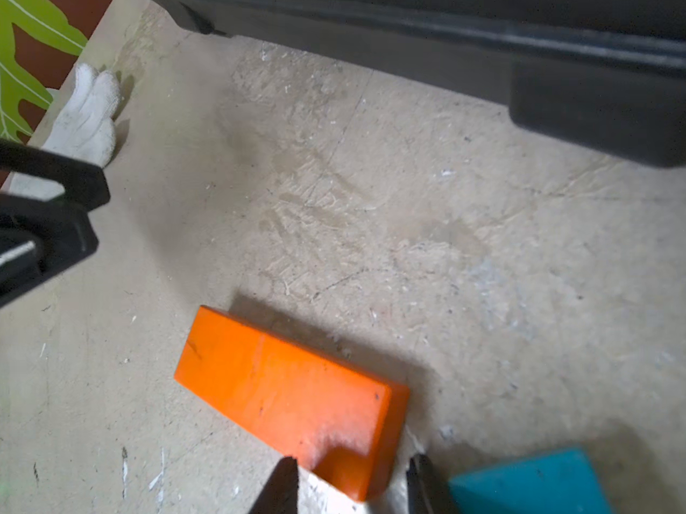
**Tell me the distance from the viewpoint to the point at 545,179.
(A) 10.3 cm
(B) 20.8 cm
(C) 29.6 cm
(D) 14.7 cm**
A

**Depth estimate for the point at 634,202, please.
(A) 9.0 cm
(B) 17.3 cm**
A

**Camera-to-point at 538,207 range?
(A) 5.4 cm
(B) 19.3 cm
(C) 10.2 cm**
C

**how far away is the point at 519,188 from the camera in this shot
(A) 6.5 cm
(B) 2.4 cm
(C) 3.9 cm
(D) 10.6 cm**
D

**Is the camera more than 20 cm away from the point at 414,306?
(A) No
(B) Yes**
A

**How far back from the lens is the point at 276,423?
(A) 21.8 cm
(B) 10.9 cm
(C) 15.4 cm
(D) 7.8 cm**
B

**The point at 538,207 to the point at 683,390, how far?
(A) 5.1 cm
(B) 10.4 cm**
A

**i need the depth for the point at 683,390
(A) 7.5 cm
(B) 16.6 cm
(C) 5.0 cm
(D) 11.1 cm**
A

